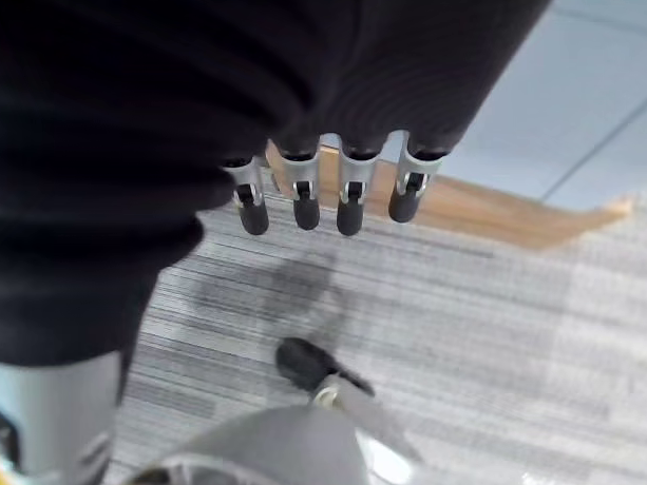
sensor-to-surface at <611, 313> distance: 56 cm
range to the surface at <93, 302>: 6 cm
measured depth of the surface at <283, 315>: 59 cm
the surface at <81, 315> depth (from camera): 6 cm
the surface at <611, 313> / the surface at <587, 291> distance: 5 cm
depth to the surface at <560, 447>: 52 cm
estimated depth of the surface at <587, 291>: 57 cm
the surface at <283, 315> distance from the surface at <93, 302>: 54 cm
